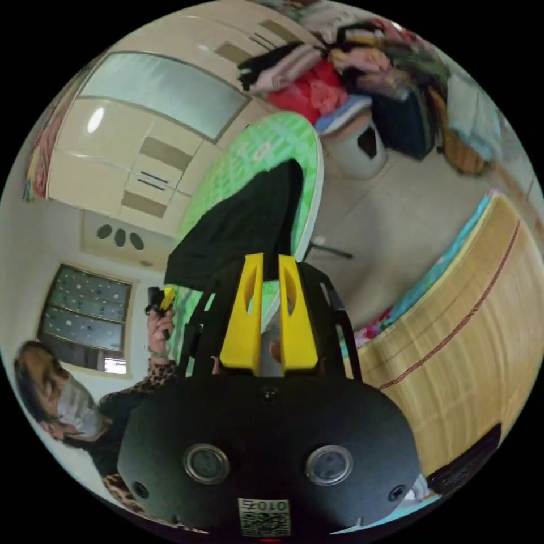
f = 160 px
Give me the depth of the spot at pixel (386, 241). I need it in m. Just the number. 0.866
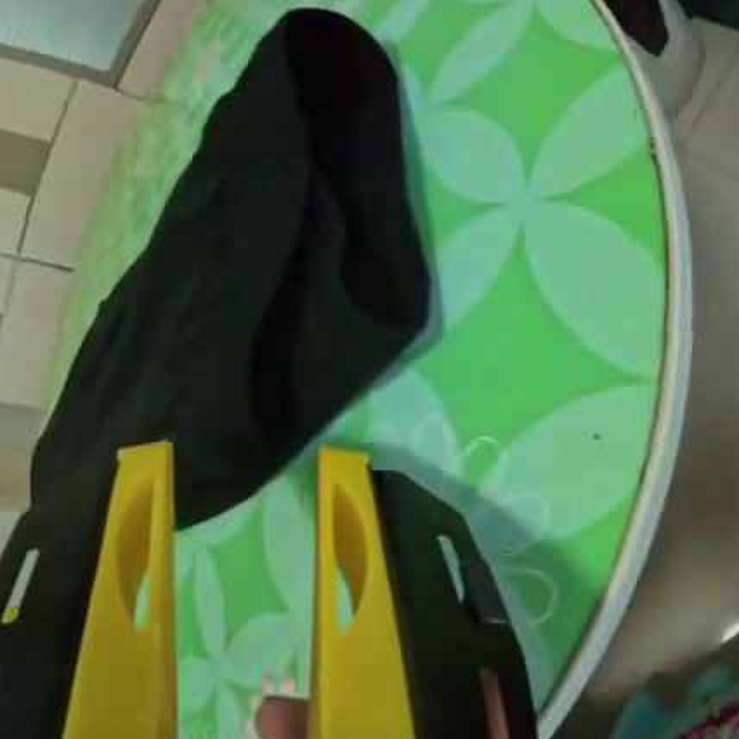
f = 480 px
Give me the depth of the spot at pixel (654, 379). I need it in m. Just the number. 0.119
